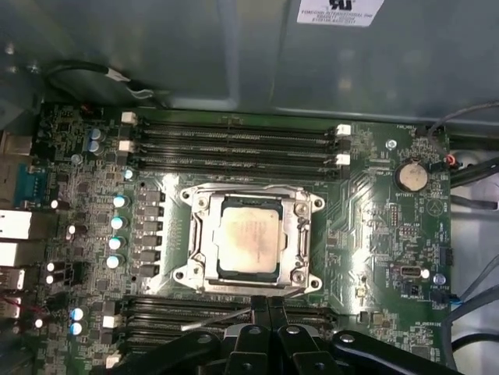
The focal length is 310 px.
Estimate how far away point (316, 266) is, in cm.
21.6
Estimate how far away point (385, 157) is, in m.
0.224
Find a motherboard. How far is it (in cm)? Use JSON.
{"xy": [324, 212], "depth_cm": 22.0}
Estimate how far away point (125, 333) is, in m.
0.203
